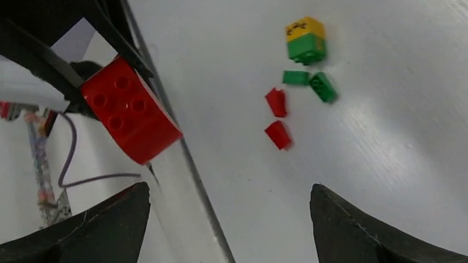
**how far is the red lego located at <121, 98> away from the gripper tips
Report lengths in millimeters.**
88

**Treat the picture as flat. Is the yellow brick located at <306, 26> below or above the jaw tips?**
above

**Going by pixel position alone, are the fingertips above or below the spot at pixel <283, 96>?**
below

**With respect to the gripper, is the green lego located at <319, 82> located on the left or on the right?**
right

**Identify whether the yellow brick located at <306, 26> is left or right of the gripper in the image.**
right

